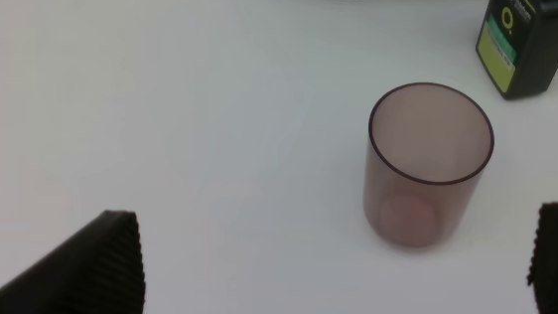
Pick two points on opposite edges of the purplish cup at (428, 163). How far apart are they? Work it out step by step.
True size ≈ 10.2 cm
Edge pixels: (422, 248), (435, 83)
Apparent size = √((435 − 422)² + (248 − 83)²) = 166 px
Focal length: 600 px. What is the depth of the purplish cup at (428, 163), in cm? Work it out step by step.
Depth = focal length × true size ÷ apparent size = 600 × 10.2 ÷ 166 = 36.9 cm
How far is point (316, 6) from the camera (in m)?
0.528
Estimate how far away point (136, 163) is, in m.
0.416
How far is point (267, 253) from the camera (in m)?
0.376
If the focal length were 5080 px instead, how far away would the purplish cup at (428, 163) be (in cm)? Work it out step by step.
Depth = focal length × true size ÷ apparent size = 5080 × 10.2 ÷ 166 = 312.1 cm
